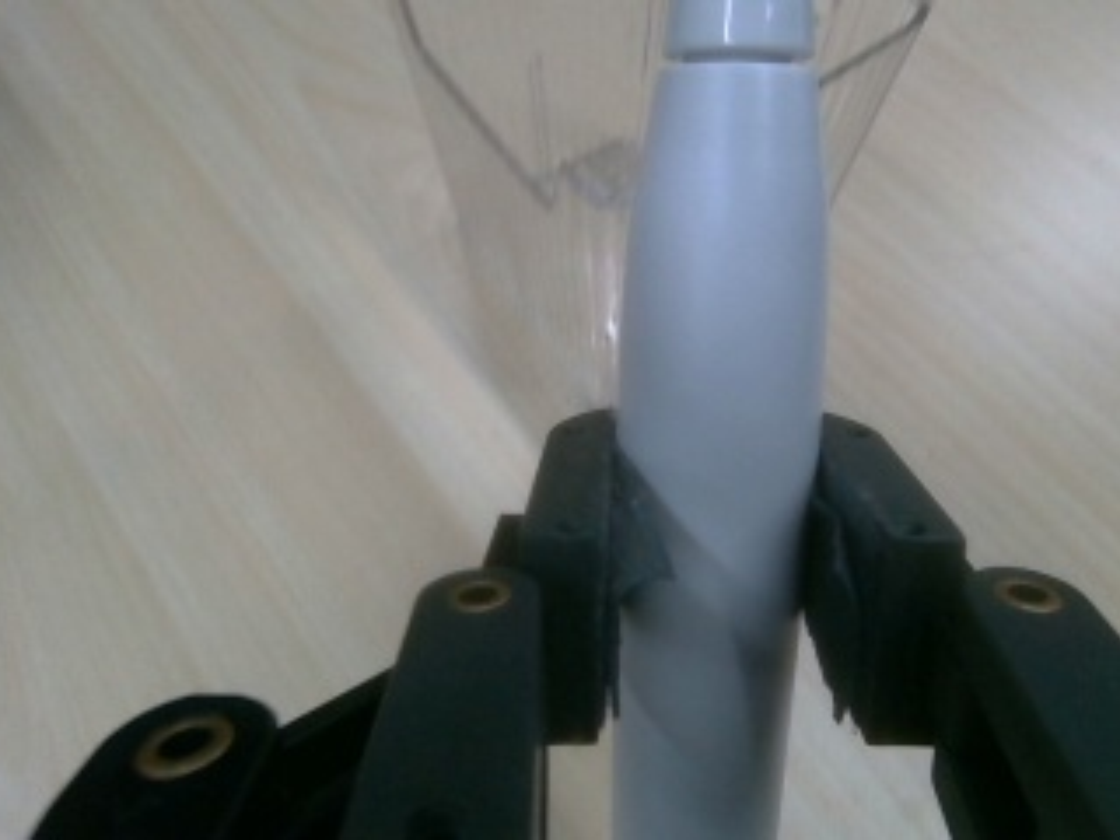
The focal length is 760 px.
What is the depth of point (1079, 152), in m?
0.312
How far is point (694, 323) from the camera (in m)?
0.082
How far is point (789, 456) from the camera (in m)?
0.086
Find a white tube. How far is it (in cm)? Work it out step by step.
Location: (726, 257)
Endpoints: (620, 418), (815, 421)
Apparent span = √((815 − 620)² + (421 − 418)²) = 195 px
Actual span ≈ 2.2 cm
Depth = focal length × actual span ÷ apparent span = 760 × 2.2 ÷ 195 = 8.6 cm
